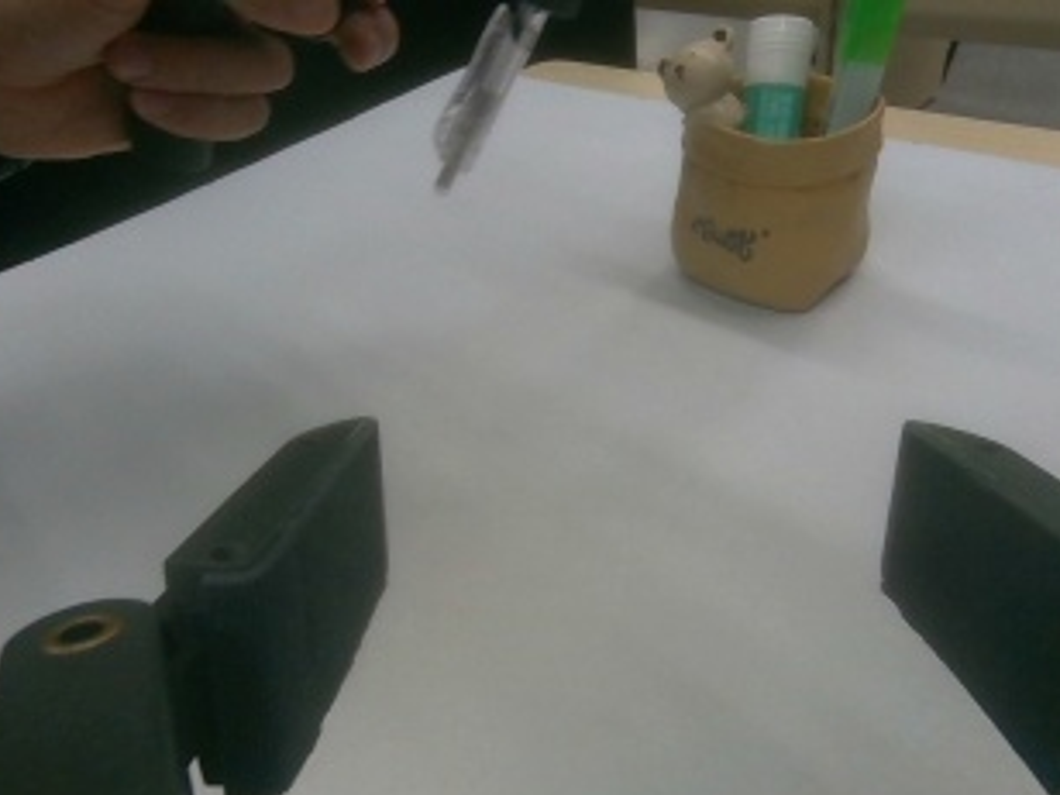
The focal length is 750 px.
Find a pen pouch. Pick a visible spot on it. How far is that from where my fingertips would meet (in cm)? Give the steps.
Where the fingertips would meet: at (625, 457), depth ~ 11.2 cm
Pen pouch: at (772, 232), depth ~ 29.6 cm
Ahead = object depth - fingertip depth = 29.6 - 11.2 = 18.4 cm
Right of the fingertips ~ 7.3 cm
Down from the fingertips ~ -7.8 cm
Straight-line distance = sqrt(ahead**2 + right**2 + down**2) = sqrt(18.4**2 + 7.3**2 + (-7.8)**2) = 21.3 cm
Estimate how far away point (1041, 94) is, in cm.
204.8
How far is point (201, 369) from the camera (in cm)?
35.0
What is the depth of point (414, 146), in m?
0.525
